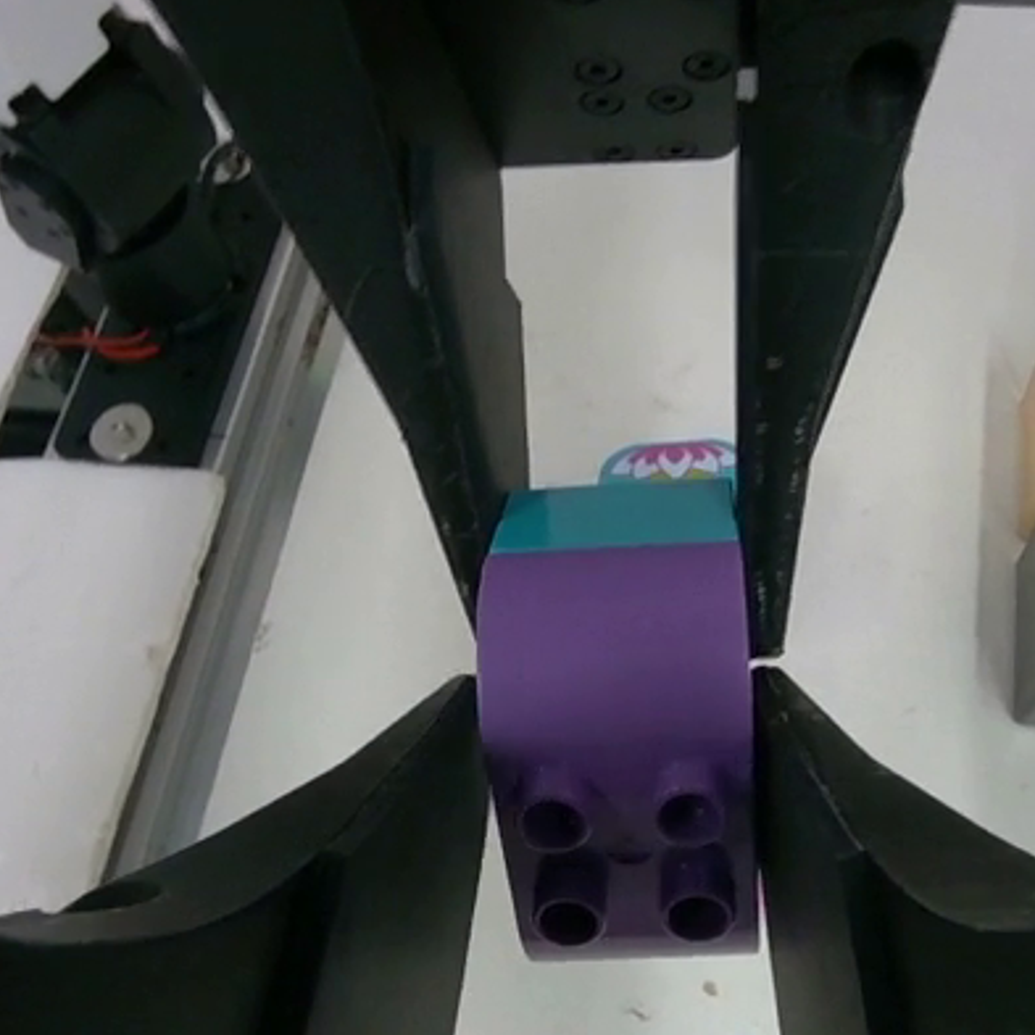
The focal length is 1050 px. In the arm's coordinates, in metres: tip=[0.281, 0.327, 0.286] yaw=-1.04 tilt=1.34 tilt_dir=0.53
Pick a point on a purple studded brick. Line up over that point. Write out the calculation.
Purple studded brick: pixel (612, 651)
Spot straight below the gripper: (619, 695)
Gap right in the image ≈ 0.000 m
Gap up in the image ≈ -0.006 m (as if seen from straight overhead; perspective puts the point's pixel above the landing spot)
Image right, in the arm's axes = (cos(yaw), sin(yaw)) = (cos(-1.04), sin(-1.04)) = (0.506, -0.862)
Image up, in the arm's axes = (-sin(yaw), cos(yaw)) = (0.862, 0.506)
Move = gap right × image right + gap up × image up = 0.000 × (0.506, -0.862) + (-0.006) × (0.862, 0.506) = (-0.005, -0.003) m
New position = tip + move = (0.281, 0.327) + (-0.005, -0.003) = (0.276, 0.324) m
Distance to move = √((-0.005)² + (-0.003)²) = 0.006 m
Lined up already (within 0.02 m)? 0.006 < 0.02, so yes
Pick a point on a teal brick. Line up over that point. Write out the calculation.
Teal brick: pixel (549, 520)
Spot straight below the gripper: (619, 695)
Gap right in the image ≈ -0.008 m
Gap up in the image ≈ 0.015 m
Image right, in the arm's axes = (cos(yaw), sin(yaw)) = (cos(-1.04), sin(-1.04)) = (0.506, -0.862)
Image up, in the arm's axes = (-sin(yaw), cos(yaw)) = (0.862, 0.506)
Move = gap right × image right + gap up × image up = -0.008 × (0.506, -0.862) + 0.015 × (0.862, 0.506) = (0.009, 0.014) m
New position = tip + move = (0.281, 0.327) + (0.009, 0.014) = (0.290, 0.341) m
Distance to move = √(0.009² + 0.014²) = 0.017 m
Lined up already (within 0.02 m)? 0.017 < 0.02, so yes
